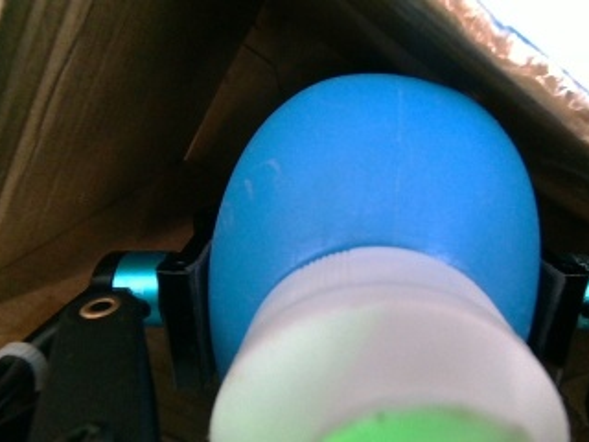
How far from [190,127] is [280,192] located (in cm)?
14.9

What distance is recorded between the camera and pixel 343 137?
6.8cm

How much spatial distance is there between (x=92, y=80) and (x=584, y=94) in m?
0.090

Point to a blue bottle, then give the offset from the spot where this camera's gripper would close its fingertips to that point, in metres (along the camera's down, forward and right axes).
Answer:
[380,197], offset (-0.011, -0.048, -0.003)

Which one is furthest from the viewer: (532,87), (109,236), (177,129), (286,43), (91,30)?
(286,43)

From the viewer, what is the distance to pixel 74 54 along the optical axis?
0.076m

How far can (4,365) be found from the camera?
0.064 m

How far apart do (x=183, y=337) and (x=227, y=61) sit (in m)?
0.157

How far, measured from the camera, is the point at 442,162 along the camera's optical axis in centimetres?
6.6

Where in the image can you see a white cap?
[389, 360]

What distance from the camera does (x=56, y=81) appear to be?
7.6cm

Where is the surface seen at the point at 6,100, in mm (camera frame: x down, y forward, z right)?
(-19, 65, -45)

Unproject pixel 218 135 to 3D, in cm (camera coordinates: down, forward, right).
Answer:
(-4.7, 22.2, -4.1)

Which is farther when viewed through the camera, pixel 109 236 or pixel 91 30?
pixel 109 236

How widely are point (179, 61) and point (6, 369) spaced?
10.5 centimetres

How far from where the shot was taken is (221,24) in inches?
6.24

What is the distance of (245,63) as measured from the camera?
209 mm

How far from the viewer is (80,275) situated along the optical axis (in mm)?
109

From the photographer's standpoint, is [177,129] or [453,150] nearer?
[453,150]
